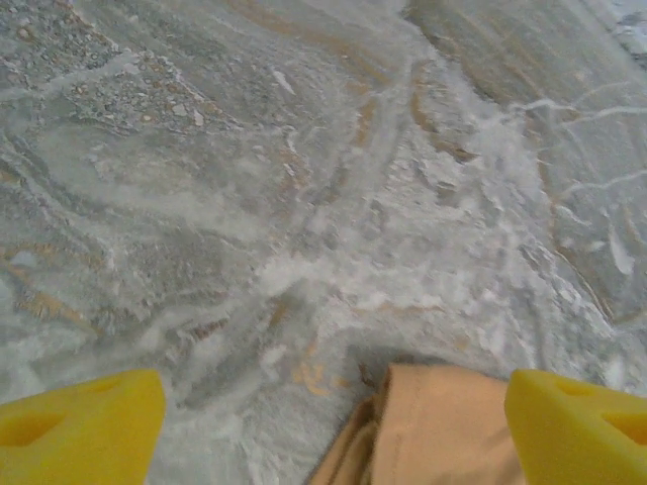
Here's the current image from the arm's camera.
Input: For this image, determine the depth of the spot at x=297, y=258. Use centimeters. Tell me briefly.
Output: Maybe 16.5 centimeters.
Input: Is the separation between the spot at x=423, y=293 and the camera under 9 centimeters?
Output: no
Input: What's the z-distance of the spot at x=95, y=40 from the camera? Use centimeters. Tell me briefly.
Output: It's 14.2 centimeters away.
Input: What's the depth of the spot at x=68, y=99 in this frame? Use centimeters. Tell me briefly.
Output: Roughly 13.9 centimeters.
